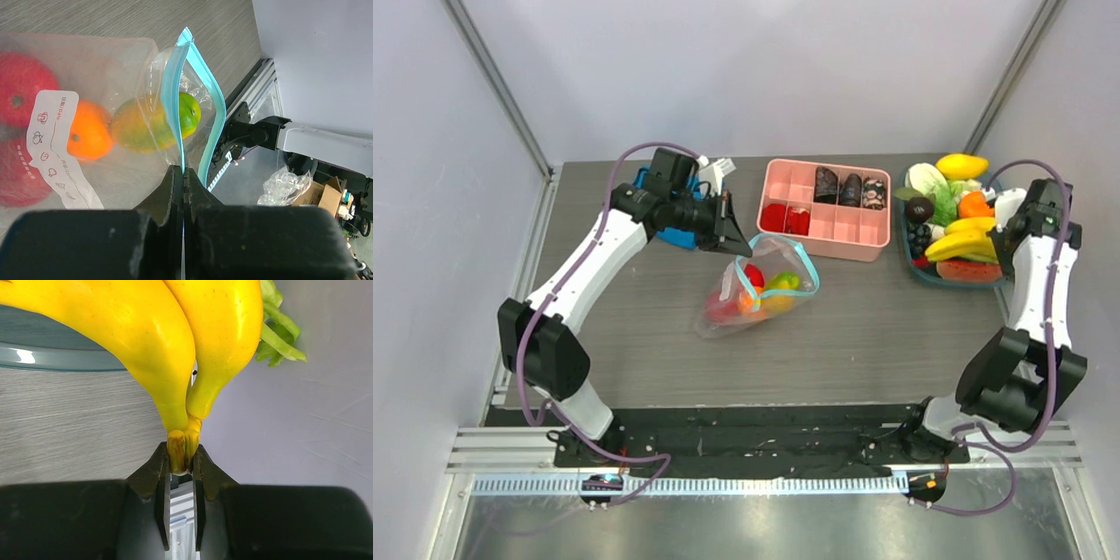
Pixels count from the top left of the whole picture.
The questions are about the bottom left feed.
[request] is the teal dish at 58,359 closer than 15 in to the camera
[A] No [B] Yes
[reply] B
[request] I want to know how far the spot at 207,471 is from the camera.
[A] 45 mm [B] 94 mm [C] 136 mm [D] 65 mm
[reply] B
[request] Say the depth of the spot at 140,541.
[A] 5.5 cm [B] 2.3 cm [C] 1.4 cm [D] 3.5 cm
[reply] A
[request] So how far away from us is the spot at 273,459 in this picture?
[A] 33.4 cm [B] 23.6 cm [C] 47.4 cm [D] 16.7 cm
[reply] B
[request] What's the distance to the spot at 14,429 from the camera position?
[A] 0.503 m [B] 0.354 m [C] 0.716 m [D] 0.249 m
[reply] D
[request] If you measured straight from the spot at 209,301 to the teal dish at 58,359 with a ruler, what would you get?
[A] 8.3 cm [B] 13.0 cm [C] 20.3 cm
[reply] B
